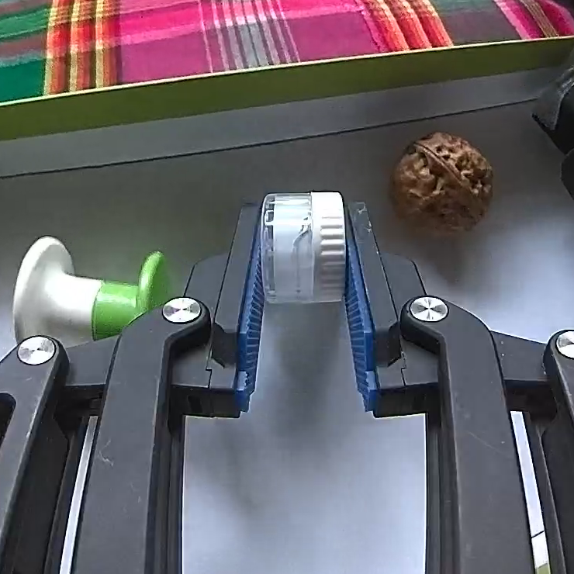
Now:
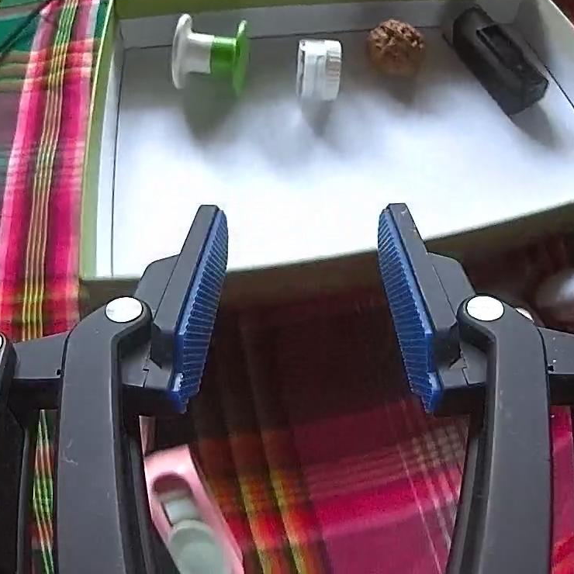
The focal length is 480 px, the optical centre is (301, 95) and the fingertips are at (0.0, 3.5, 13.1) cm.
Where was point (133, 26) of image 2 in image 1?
out of view
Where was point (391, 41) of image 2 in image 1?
[438, 187]
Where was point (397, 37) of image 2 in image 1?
[449, 179]
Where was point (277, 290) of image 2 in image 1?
out of view
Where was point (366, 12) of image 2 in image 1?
[388, 103]
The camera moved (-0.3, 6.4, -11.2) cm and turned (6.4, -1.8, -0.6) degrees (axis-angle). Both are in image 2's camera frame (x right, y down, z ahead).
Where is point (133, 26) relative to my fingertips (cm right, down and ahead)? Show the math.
Same point in image 1: out of view, so can't triangulate
Estimated depth ≈ 23.2 cm
Right of the camera ≈ -8.5 cm
Down from the camera ≈ -3.5 cm
Offset = (right, down, depth) - fingertips = (-8.5, -3.5, 23.2) - (0.0, 3.5, 13.1) = (-8.5, -7.0, 10.1) cm
Is that point where the fingertips would close? no
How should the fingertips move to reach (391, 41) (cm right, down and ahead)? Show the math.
Same point in image 1: (438, 187)
Lens distortion: small
With the camera's turn undone = (438, 187) rotated by (-6.4, 1.8, 0.6) degrees = (457, 247)
Shift in y = 247 - 41 = 206 px
Pixels from centre = 247 - 95 = 152 px
Depth = (focal length × move down - pixels from centre × move ahead) / shift = (480 × 6.4 - 152 × (-11.2)) / 206 = (3072 - (-1702.4)) / 206 = 4774.4 / 206 = 23.2 cm
Right of the camera = (x - centre x) × depth / focal length = (391 - 301) × 23.2 / 480 = 4.3 cm
Down from the camera = (y - centre y) × depth / focal length = (41 - 95) × 23.2 / 480 = -2.6 cm
Offset = (right, down, depth) - fingertips = (4.3, -2.6, 23.2) - (0.0, 3.5, 13.1) = (4.3, -6.1, 10.1) cm
Is that point where the fingertips would close? no
